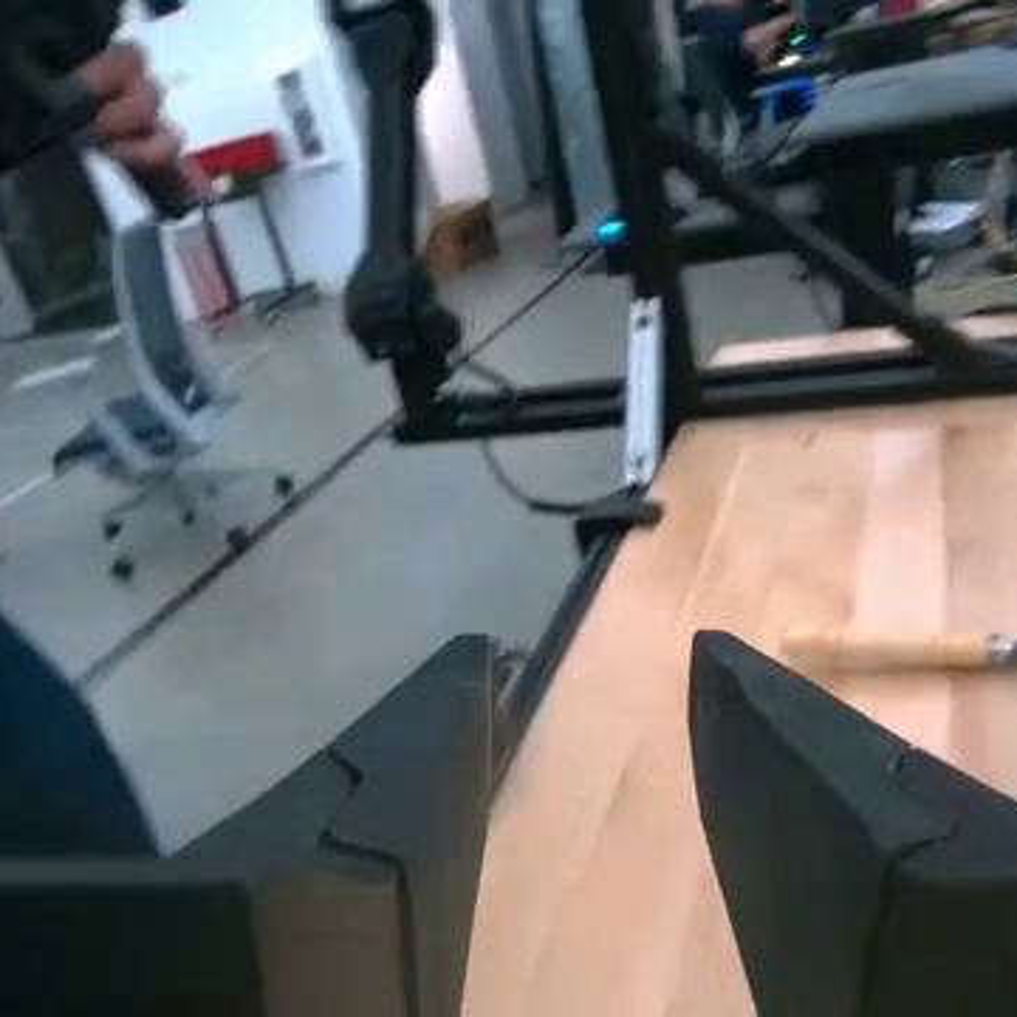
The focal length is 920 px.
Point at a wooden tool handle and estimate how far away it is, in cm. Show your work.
Position in the image: (820, 648)
Edge pixels: (783, 649), (992, 649)
Size in the image = 992 - 783 = 209 px
Actual size ≈ 9.5 cm
Depth = focal length × actual size / size in the image = 920 × 9.5 / 209 = 41.8 cm
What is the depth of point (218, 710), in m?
2.135
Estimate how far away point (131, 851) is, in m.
0.801
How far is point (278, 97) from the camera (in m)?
5.783
